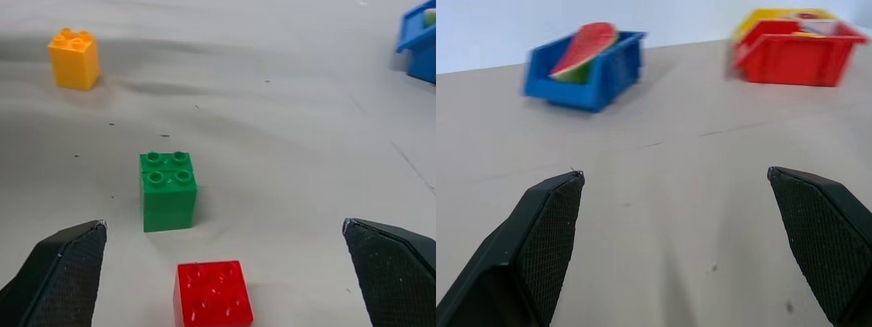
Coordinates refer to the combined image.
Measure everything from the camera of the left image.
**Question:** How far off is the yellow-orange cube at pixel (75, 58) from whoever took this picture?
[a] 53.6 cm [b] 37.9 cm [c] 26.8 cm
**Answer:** c

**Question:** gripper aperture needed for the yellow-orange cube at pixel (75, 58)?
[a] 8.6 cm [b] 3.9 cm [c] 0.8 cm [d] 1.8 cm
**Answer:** b

